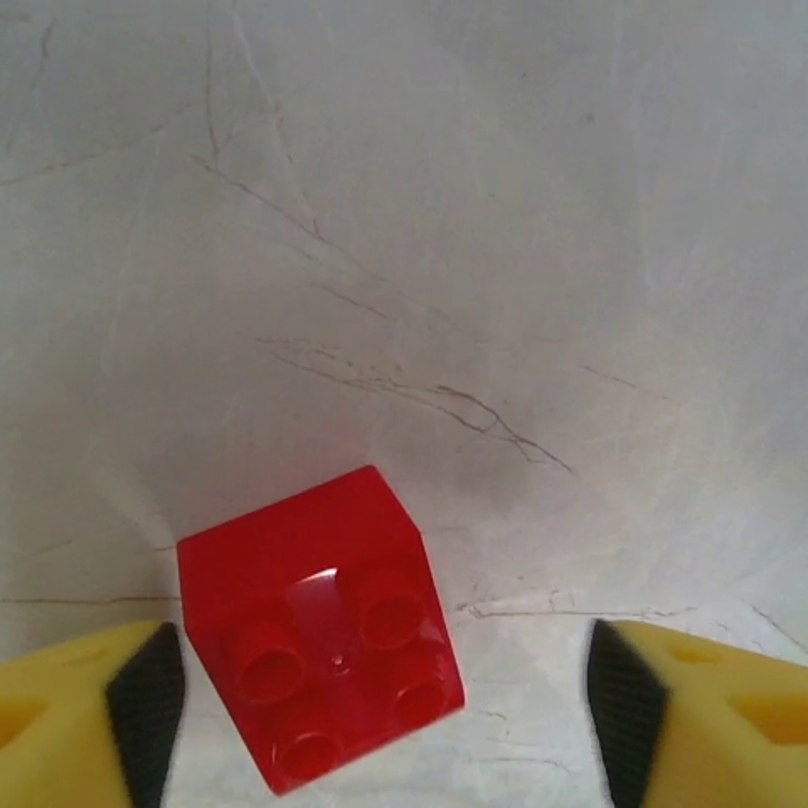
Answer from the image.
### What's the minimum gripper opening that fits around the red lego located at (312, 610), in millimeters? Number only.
31

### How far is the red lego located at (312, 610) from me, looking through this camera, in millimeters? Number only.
84

